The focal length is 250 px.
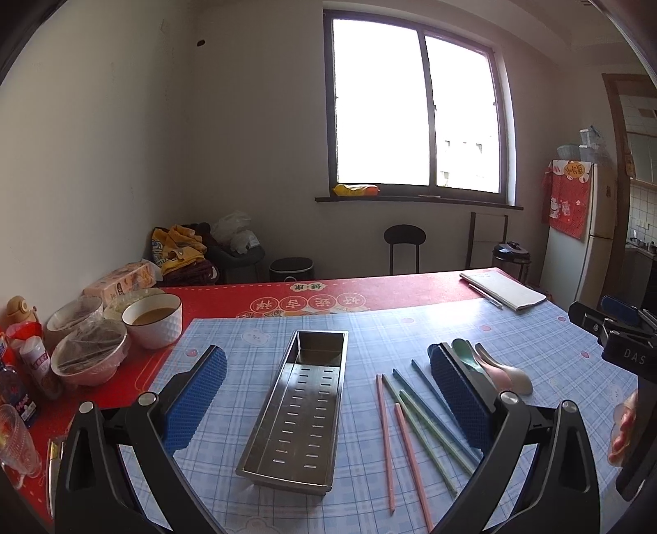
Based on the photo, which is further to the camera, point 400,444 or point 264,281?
point 264,281

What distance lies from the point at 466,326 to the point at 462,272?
328 mm

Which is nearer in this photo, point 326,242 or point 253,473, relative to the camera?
point 253,473

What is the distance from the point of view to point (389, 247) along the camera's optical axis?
4.828 feet

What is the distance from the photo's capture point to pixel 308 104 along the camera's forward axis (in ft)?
3.899

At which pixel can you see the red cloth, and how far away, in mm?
(308, 296), 662 mm

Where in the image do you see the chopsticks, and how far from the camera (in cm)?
(415, 427), 26.7 cm

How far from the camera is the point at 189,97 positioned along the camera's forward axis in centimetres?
106.4

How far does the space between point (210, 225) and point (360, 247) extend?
2.826 ft

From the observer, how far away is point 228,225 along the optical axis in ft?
3.784

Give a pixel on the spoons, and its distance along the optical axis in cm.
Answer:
(493, 366), 35.2 cm

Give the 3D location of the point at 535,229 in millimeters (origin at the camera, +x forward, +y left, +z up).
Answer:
(1514, -1701, 358)

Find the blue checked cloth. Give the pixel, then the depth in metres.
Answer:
[370, 325], 0.520 metres

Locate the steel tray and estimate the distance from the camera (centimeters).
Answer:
(300, 415), 30.6 centimeters

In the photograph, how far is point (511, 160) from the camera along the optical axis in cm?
140.6

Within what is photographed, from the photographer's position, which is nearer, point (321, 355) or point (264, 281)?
point (321, 355)

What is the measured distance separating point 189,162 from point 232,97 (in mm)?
447

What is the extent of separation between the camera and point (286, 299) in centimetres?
64.8

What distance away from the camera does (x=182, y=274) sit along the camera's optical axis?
81.6cm

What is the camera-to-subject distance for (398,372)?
0.380 m

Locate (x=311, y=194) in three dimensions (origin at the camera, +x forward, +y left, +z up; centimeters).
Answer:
(135.6, 8.6, 43.7)

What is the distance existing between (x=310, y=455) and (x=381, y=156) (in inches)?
62.06
